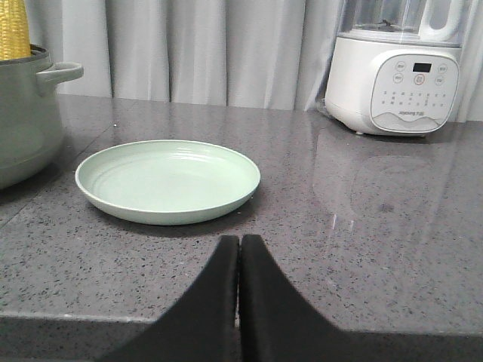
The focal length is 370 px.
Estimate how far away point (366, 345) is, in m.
0.27
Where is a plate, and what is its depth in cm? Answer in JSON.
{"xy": [161, 181], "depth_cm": 43.7}
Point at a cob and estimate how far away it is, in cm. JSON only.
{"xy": [13, 26], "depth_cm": 41.3}
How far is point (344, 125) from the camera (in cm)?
75.5
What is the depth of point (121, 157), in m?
0.47
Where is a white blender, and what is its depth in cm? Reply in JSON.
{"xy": [395, 75], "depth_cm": 62.3}
